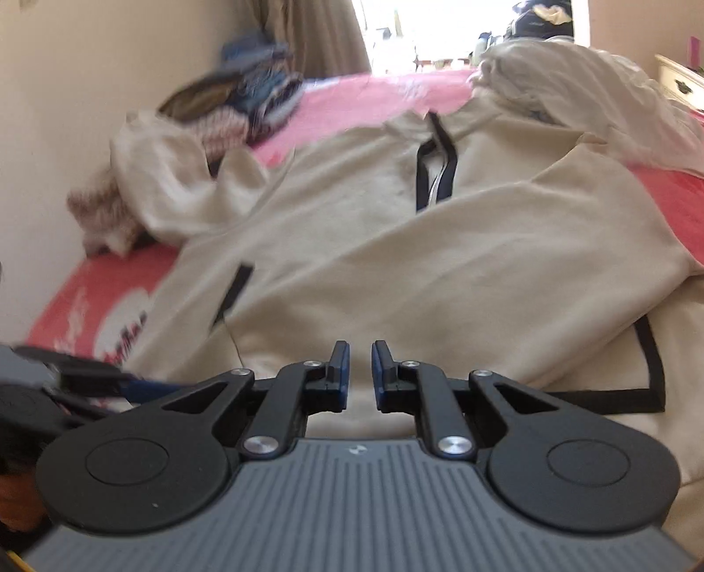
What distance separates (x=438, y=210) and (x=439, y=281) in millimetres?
62

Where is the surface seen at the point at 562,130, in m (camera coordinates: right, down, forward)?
(0.222, -0.165, 0.278)

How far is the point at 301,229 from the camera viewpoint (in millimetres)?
290

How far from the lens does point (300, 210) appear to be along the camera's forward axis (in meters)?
0.320

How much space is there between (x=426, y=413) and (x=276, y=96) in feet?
2.231

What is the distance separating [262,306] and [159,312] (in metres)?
0.128

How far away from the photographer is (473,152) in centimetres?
30.0

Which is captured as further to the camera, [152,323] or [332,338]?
[152,323]

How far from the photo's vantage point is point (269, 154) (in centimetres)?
49.1

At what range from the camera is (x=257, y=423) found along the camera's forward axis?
0.065 m

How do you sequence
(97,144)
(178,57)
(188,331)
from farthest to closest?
1. (178,57)
2. (97,144)
3. (188,331)

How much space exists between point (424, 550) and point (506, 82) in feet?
1.641

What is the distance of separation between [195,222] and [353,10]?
60.61 inches

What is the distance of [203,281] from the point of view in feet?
0.912

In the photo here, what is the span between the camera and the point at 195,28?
1.086 metres

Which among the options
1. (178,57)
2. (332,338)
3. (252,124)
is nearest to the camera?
(332,338)

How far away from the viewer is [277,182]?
14.73 inches

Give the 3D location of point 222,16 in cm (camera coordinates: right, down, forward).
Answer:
(-71.1, -140.0, 118.4)

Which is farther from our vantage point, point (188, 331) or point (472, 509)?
point (188, 331)

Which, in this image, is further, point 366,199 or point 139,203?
point 139,203

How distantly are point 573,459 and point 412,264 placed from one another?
0.554 feet

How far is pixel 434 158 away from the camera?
322mm

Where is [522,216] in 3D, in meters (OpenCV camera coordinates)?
(0.114, -0.046, 0.205)
